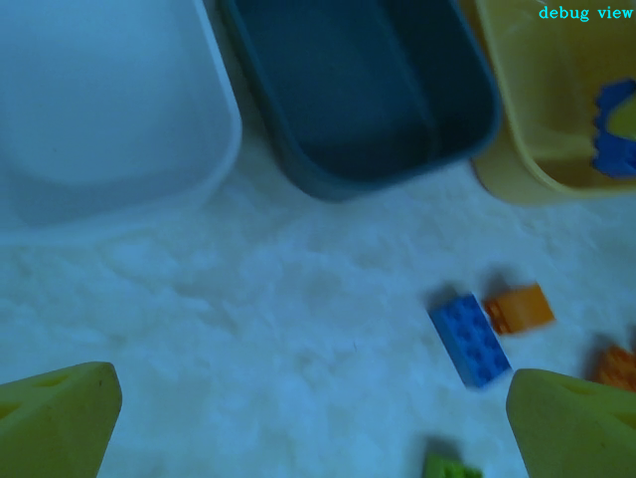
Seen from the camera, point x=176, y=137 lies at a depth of 28.0 cm.
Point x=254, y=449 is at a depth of 25.1 cm.
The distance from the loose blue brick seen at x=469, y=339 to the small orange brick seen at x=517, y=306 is 4.7 cm.
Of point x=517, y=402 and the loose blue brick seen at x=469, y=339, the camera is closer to point x=517, y=402.
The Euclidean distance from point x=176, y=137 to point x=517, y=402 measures 26.4 cm.
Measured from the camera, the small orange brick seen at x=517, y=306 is 29.2 cm away.
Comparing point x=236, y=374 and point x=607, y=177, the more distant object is point x=607, y=177.
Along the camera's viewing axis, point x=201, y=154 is 28.2 cm out.
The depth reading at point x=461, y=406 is 29.0 cm.
